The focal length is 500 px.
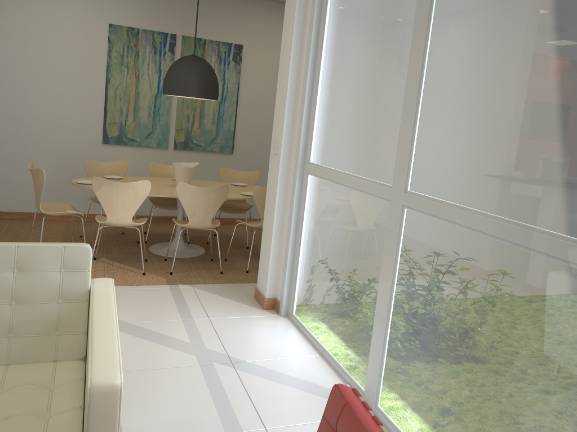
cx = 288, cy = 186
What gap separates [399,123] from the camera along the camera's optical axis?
107 inches

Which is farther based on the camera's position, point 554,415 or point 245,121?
point 245,121

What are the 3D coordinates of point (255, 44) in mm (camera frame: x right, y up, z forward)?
(-457, 1978, 6915)

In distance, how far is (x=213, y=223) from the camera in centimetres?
509

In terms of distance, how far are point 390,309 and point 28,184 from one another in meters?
5.19

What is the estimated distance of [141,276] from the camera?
183 inches

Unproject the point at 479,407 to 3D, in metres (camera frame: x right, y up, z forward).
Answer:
(0.79, -0.92, 2.07)

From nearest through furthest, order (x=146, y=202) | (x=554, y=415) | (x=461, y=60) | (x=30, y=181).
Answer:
(x=554, y=415) < (x=461, y=60) < (x=30, y=181) < (x=146, y=202)

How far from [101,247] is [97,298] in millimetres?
3533

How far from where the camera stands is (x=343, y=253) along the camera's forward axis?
3244mm

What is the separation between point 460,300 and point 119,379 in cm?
145

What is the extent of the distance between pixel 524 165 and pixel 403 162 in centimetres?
79

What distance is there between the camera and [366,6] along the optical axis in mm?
3127

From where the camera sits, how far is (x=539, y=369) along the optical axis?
1808mm

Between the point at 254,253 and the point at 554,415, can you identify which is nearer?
the point at 554,415

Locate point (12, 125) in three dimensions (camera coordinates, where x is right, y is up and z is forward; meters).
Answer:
(-3.34, 0.74, 6.03)

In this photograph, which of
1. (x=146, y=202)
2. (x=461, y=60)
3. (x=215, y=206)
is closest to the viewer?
(x=461, y=60)

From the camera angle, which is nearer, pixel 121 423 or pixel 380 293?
pixel 121 423

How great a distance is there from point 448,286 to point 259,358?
1.53m

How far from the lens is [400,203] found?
8.70 feet

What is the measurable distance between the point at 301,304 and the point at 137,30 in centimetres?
431

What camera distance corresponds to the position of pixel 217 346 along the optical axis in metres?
3.39

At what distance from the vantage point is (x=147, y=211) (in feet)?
22.2
